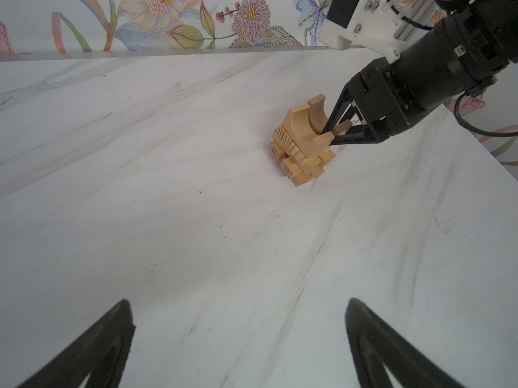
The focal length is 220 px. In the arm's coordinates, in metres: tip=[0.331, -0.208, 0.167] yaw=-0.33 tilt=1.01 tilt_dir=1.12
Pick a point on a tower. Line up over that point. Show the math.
Tower: pixel (300, 144)
Going straight down, the gripper lands at: (209, 322)
Gap right in the picture ≈ 0.101 m
Gap up in the picture ≈ 0.184 m
Picture right, in the arm's axes = (cos(yaw), sin(yaw)) = (cos(-0.33), sin(-0.33)) = (0.946, -0.324)
Picture up, in the arm's axes = (-sin(yaw), cos(yaw)) = (0.324, 0.946)
Move = gap right * picture right + gap up * picture up = 0.101 * (0.946, -0.324) + 0.184 * (0.324, 0.946) = (0.155, 0.141) m
Target = tip + move = (0.331, -0.208) + (0.155, 0.141) = (0.486, -0.067) m
Length of the move = sqrt(0.155^2 + 0.141^2) = 0.210 m
Lined up to begin with (within 0.02 m)? 0.210 >= 0.02, so no
